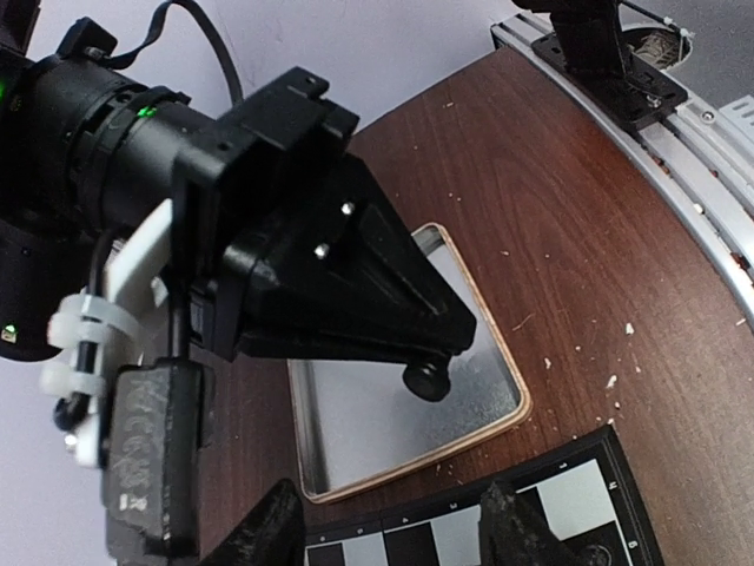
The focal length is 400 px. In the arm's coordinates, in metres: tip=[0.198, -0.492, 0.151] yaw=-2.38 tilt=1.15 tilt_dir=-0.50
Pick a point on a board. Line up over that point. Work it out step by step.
Board: pixel (580, 484)
Spot straight below the gripper: (532, 514)
Error right in the picture: about 0.030 m
Error up in the picture: about 0.010 m
Picture right, in the arm's axes = (cos(yaw), sin(yaw)) = (cos(-2.38), sin(-2.38)) = (-0.724, -0.690)
Picture up, in the arm's axes = (-sin(yaw), cos(yaw)) = (0.690, -0.724)
Move = error right * picture right + error up * picture up = 0.030 * (-0.724, -0.690) + 0.010 * (0.690, -0.724) = (-0.015, -0.028) m
Goal = tip + move = (0.198, -0.492) + (-0.015, -0.028) = (0.183, -0.520) m
Length of the move = sqrt((-0.015)^2 + (-0.028)^2) = 0.032 m
Lined up already (within 0.02 m)? 0.032 >= 0.02, so no
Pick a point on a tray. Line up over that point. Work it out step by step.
Tray: pixel (365, 433)
Spot straight below the gripper: (532, 514)
Error right in the picture: about -0.110 m
Error up in the picture: about 0.067 m
Picture right, in the arm's axes = (cos(yaw), sin(yaw)) = (cos(-2.38), sin(-2.38)) = (-0.724, -0.690)
Picture up, in the arm's axes = (-sin(yaw), cos(yaw)) = (0.690, -0.724)
Move = error right * picture right + error up * picture up = -0.110 * (-0.724, -0.690) + 0.067 * (0.690, -0.724) = (0.126, 0.027) m
Goal = tip + move = (0.198, -0.492) + (0.126, 0.027) = (0.324, -0.465) m
Length of the move = sqrt(0.126^2 + 0.027^2) = 0.129 m
Lined up already (within 0.02 m)? 0.129 >= 0.02, so no
